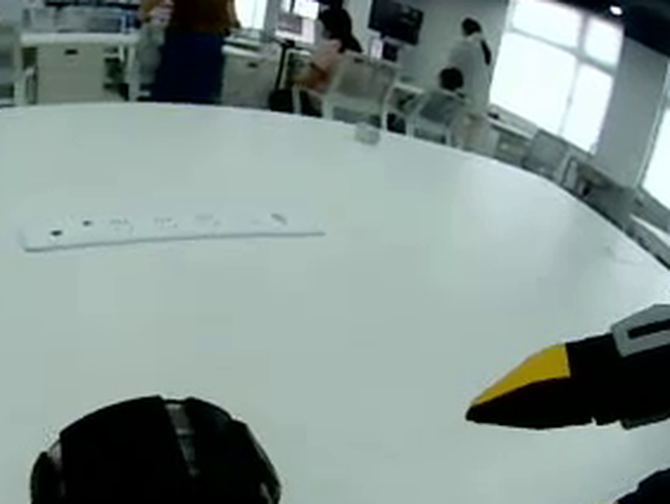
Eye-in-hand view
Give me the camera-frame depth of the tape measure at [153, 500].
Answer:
4.8 in
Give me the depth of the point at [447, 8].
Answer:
236.2 in
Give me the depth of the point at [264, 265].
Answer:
17.1 in
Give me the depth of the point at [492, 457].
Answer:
12.2 in
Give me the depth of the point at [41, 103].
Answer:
100.5 in
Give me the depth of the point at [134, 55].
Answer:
113.6 in
